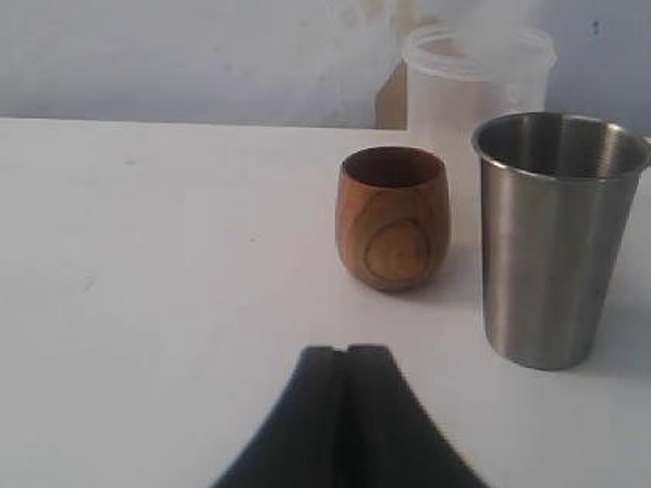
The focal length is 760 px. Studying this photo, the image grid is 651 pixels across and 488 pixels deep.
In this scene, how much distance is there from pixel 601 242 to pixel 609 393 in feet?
0.283

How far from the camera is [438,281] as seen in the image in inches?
20.16

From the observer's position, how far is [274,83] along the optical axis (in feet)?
2.534

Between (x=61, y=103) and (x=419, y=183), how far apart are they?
482 mm

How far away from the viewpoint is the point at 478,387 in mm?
420

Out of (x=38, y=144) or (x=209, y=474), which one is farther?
(x=38, y=144)

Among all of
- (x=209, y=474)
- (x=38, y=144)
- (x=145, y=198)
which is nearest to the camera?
(x=209, y=474)

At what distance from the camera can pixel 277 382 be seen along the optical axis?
0.425 metres

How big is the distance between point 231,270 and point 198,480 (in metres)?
0.184

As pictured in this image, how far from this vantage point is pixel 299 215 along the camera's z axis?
1.956 ft

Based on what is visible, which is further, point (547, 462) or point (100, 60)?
point (100, 60)

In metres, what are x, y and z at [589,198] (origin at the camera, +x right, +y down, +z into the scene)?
(0.125, -0.021, 0.361)

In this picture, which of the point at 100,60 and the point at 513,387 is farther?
the point at 100,60

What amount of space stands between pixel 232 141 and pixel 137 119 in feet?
0.447

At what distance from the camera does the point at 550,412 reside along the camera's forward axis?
15.85 inches

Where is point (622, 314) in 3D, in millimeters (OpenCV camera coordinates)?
(182, 43, 477)

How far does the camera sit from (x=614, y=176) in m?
0.357

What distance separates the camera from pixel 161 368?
17.20 inches

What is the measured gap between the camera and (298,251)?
0.548 metres

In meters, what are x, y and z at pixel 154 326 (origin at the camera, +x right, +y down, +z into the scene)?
(-0.103, 0.050, 0.472)

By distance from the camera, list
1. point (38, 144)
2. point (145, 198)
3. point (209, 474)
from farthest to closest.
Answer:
point (38, 144) → point (145, 198) → point (209, 474)

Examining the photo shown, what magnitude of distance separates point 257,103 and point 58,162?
0.207m

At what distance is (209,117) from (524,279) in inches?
19.02
